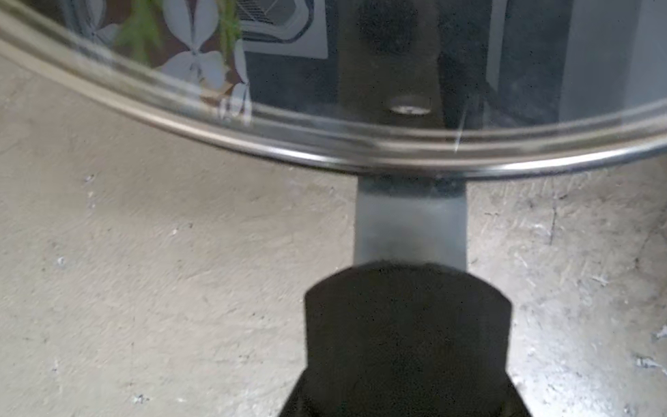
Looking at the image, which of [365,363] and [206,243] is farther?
[206,243]

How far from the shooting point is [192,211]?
17.4 cm

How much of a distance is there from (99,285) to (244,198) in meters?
0.058

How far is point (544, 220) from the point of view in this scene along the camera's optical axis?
16.0cm

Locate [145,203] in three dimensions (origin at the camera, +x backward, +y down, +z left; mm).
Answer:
(-176, -3, 64)

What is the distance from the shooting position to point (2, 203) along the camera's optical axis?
18.2 cm

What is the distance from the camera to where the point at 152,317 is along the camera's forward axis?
0.594 feet

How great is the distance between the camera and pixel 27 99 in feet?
0.576

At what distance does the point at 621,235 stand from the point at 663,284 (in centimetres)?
2.4

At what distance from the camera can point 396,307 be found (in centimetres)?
7.8

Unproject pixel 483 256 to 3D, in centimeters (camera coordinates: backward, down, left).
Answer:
(-16.4, 1.6, -5.5)

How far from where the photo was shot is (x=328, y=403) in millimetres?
80

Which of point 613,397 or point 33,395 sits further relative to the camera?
point 33,395

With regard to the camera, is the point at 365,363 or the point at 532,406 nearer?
the point at 365,363

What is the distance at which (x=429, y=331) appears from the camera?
0.077 metres

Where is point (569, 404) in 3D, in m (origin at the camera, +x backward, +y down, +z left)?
(-0.168, 0.067, -0.087)

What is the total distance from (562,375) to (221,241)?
0.132 metres

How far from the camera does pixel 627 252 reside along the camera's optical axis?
0.158 metres

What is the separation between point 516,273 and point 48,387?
0.169 meters

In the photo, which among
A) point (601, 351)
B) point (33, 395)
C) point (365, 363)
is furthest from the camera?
point (33, 395)

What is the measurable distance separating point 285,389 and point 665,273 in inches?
5.68

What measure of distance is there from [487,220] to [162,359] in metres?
0.124

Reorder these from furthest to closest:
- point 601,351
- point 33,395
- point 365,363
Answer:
1. point 33,395
2. point 601,351
3. point 365,363
